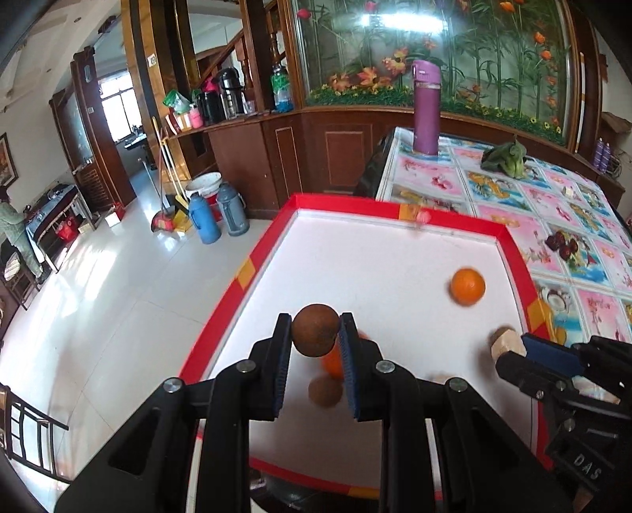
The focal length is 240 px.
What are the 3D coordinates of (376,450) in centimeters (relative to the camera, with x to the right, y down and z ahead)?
(3.9, 11.8, 11.2)

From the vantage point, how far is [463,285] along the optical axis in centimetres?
17.1

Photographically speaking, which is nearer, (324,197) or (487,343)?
(487,343)

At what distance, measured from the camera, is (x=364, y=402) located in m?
0.066

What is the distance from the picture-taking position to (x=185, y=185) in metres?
1.713

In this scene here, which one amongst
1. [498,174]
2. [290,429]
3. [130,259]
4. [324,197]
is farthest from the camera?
[130,259]

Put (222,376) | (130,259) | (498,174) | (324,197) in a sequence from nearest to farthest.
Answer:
(222,376), (324,197), (498,174), (130,259)

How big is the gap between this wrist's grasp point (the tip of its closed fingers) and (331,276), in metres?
0.092

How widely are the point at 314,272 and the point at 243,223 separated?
1.470 m

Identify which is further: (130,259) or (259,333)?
(130,259)

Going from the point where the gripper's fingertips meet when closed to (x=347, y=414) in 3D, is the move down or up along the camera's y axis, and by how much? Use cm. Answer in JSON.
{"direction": "down", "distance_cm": 6.4}

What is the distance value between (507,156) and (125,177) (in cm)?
377.1

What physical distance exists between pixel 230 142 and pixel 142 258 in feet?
3.740

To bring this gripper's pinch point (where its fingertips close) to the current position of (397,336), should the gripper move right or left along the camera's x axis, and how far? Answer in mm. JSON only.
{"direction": "right", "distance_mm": 64}

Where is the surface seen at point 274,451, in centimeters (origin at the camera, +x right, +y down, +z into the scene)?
(-2.4, 12.1, 11.7)

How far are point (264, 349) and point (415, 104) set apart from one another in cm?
56.3

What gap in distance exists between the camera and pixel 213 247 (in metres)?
1.570

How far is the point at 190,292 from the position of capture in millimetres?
1281

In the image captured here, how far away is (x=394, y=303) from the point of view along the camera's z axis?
192 mm

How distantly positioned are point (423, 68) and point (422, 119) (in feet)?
0.402

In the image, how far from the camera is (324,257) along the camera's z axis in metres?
0.237

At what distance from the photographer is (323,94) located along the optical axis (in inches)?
46.79

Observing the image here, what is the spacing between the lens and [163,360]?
959 millimetres

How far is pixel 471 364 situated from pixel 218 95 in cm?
176.0

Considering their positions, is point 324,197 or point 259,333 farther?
point 324,197

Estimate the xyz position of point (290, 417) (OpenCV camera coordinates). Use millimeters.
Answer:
(-14, 102, 134)

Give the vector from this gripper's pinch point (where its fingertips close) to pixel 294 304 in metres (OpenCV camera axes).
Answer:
(-0.015, 0.002, 0.068)
